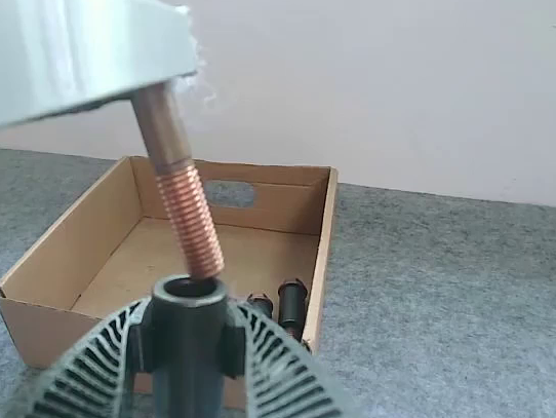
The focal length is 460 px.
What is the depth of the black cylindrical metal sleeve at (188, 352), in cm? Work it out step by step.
Actual size ≈ 1.6 cm
Edges: (154, 352), (220, 352)
Apparent size = 220 − 154 = 66 px
Depth = focal length × actual size / apparent size = 460 × 1.6 / 66 = 11.2 cm
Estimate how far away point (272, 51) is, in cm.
41.2
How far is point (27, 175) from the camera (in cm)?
59.7
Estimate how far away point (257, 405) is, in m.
0.089
